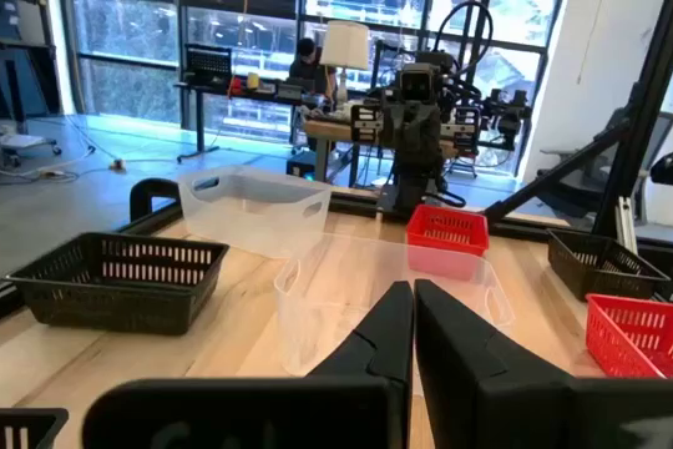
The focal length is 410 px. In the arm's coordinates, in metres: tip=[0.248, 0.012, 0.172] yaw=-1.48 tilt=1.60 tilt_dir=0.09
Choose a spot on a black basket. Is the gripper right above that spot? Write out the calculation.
Black basket: at (141, 294)
Going straight down, the gripper lands: below the picture
Offset right in the picture ≈ -0.192 m
Offset up in the picture ≈ 0.208 m
Picture right, in the arm's axes = (cos(yaw), sin(yaw)) = (cos(-1.48), sin(-1.48)) = (0.091, -0.996)
Picture up, in the arm's axes = (-sin(yaw), cos(yaw)) = (0.996, 0.091)
Move = offset right × picture right + offset up × picture up = -0.192 × (0.091, -0.996) + 0.208 × (0.996, 0.091) = (0.190, 0.210) m
New position = tip + move = (0.248, 0.012) + (0.190, 0.210) = (0.438, 0.222) m
Distance to move = √(0.190² + 0.210²) = 0.283 m
Lined up (within 0.02 m)? 0.283 ≥ 0.02, so no
